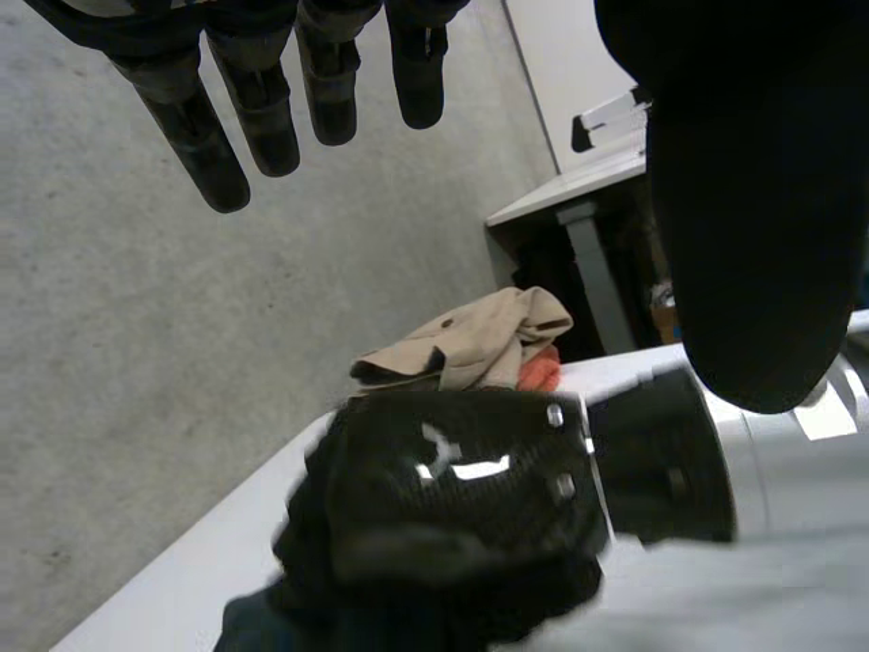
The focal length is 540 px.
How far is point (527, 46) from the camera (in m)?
2.351
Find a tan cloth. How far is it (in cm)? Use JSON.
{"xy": [478, 345], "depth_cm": 55.2}
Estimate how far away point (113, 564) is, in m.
0.610
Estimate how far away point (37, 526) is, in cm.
55.6
